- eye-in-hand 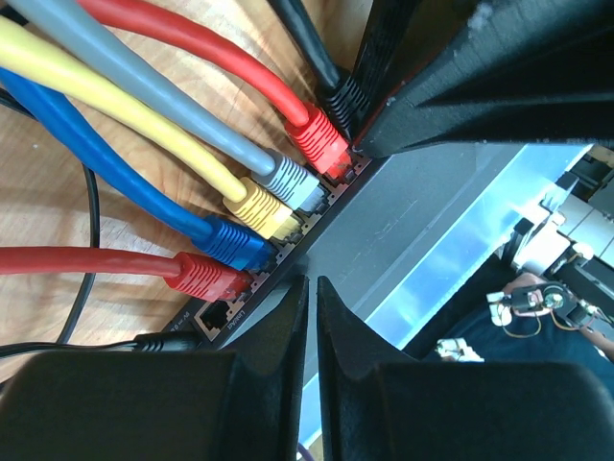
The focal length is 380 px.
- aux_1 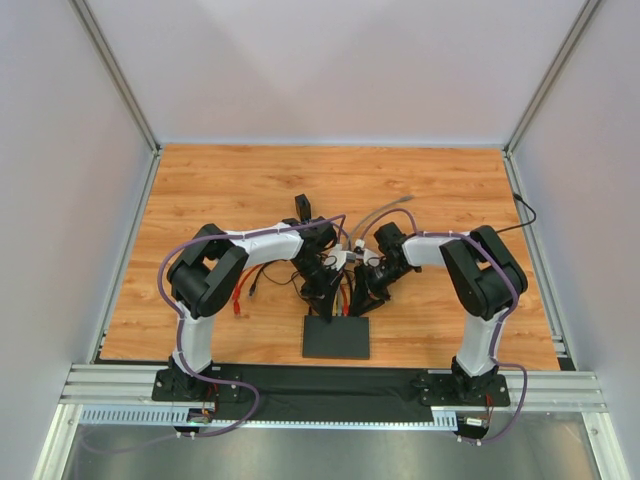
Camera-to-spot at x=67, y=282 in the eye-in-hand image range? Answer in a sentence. Along the camera's viewing axis, the spot at x=67, y=282 in the eye-in-hand image is 106mm out.
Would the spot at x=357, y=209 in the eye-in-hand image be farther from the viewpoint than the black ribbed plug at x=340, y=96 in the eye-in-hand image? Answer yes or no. yes
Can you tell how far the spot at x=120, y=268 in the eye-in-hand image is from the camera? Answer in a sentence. In camera coordinates, the spot at x=120, y=268 in the eye-in-hand image has a depth of 97mm.
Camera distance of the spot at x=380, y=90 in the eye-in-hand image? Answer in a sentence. Relative to the camera, the spot at x=380, y=90 in the eye-in-hand image sits at a depth of 98mm.
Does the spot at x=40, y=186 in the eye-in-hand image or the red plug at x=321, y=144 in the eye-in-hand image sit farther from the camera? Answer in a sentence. When the spot at x=40, y=186 in the eye-in-hand image and the red plug at x=321, y=144 in the eye-in-hand image are compared by camera distance, the farther is the red plug at x=321, y=144 in the eye-in-hand image.
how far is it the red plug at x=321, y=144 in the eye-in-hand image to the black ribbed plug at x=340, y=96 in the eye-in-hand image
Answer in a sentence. The Euclidean distance from the red plug at x=321, y=144 in the eye-in-hand image to the black ribbed plug at x=340, y=96 in the eye-in-hand image measures 16mm.
